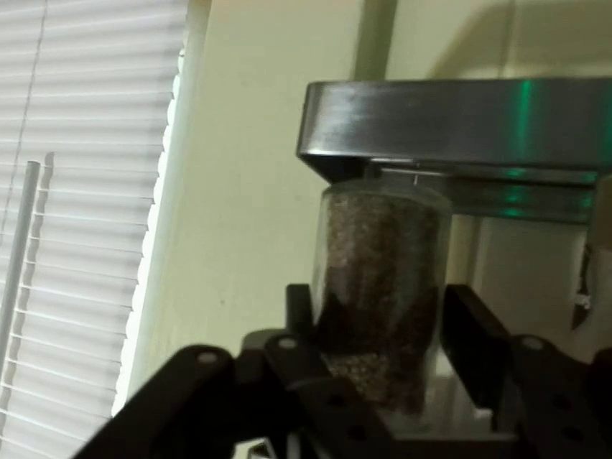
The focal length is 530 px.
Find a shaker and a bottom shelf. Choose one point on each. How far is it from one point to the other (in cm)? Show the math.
Shaker: at (378, 252), depth ≈ 15.0 cm
Bottom shelf: at (498, 118), depth ≈ 15.3 cm
Gap across the image ≈ 5.2 cm
Depth gap = 15.3 − 15.0 = 0.3 cm
Total distance = √(gap across the image² + depth gap²) = √(5.2² + 0.3²) = 5.2 cm
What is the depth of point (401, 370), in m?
0.15
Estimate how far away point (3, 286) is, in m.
0.46
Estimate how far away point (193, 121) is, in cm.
27.9
